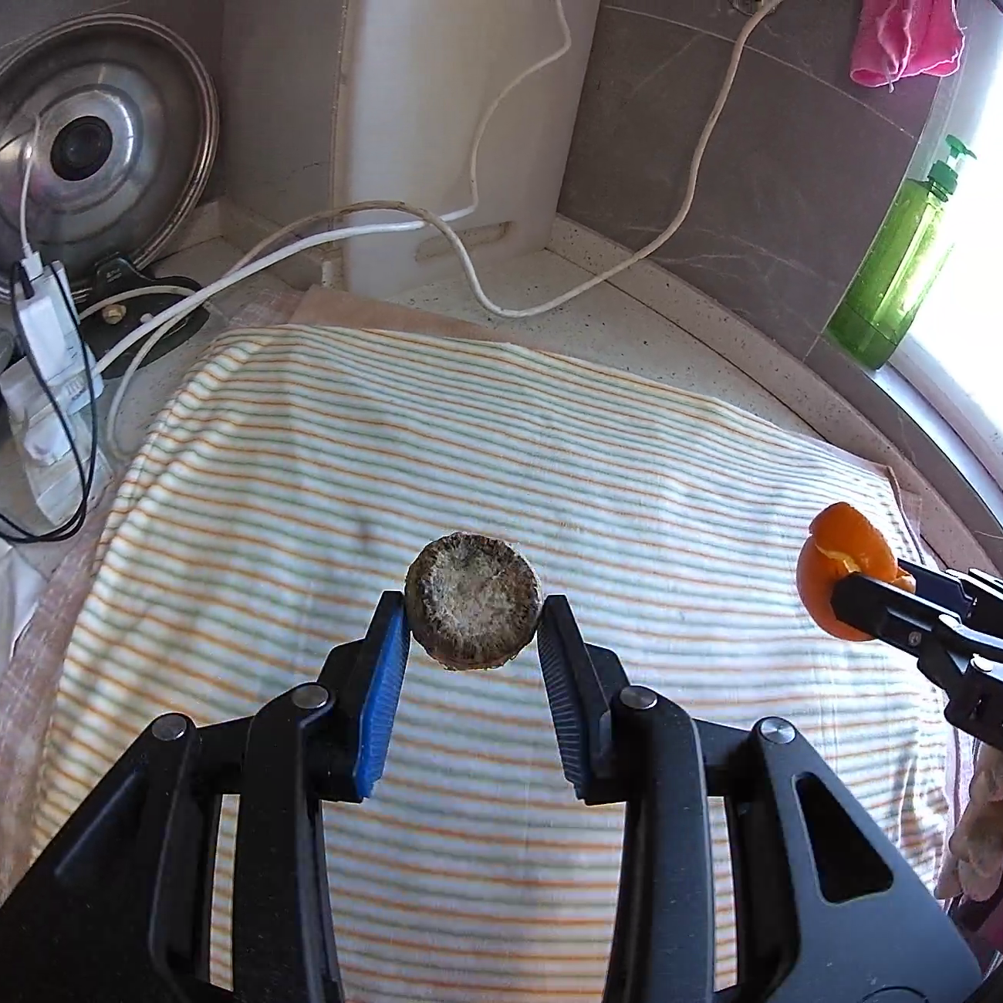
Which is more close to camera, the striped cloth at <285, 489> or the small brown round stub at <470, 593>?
The small brown round stub is the nearer one.
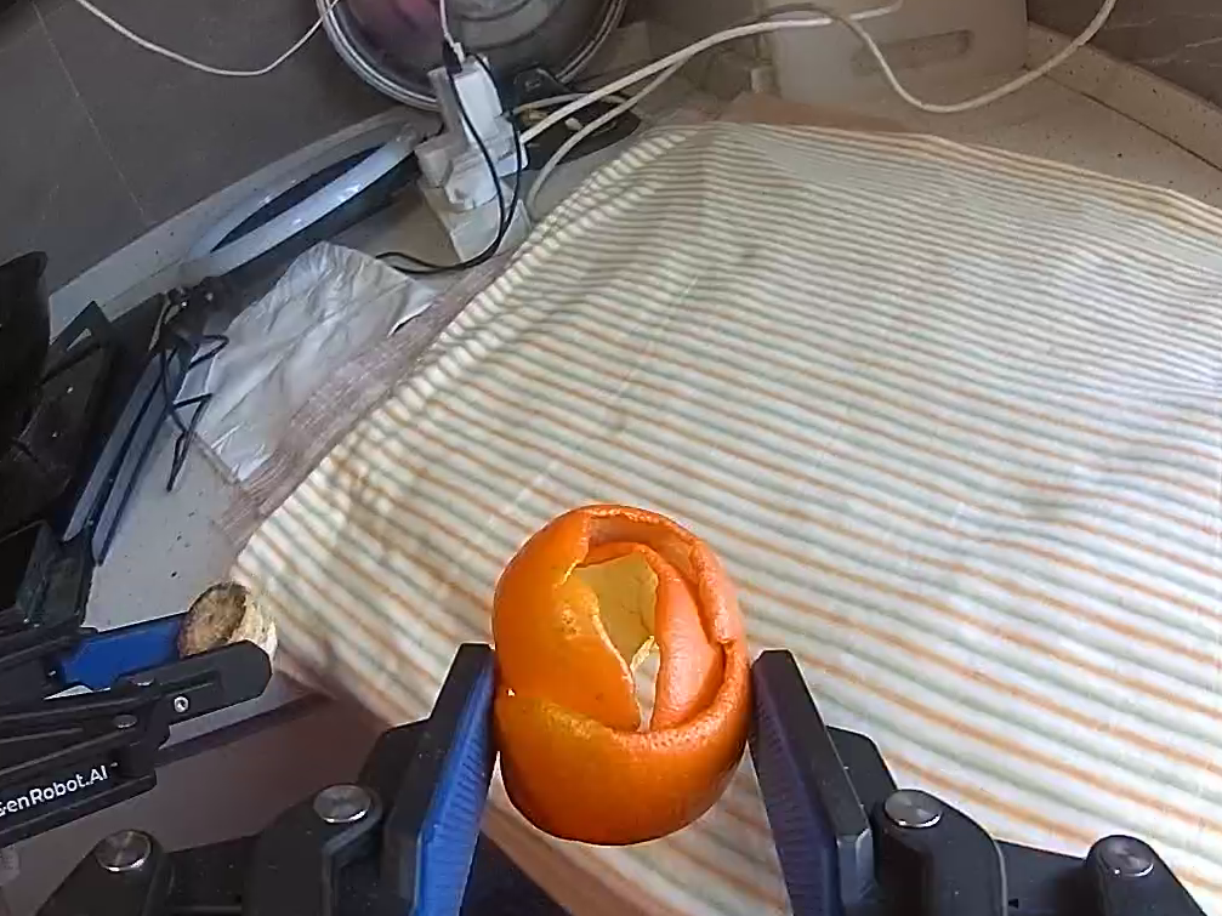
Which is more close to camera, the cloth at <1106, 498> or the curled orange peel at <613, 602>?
The curled orange peel is the nearer one.
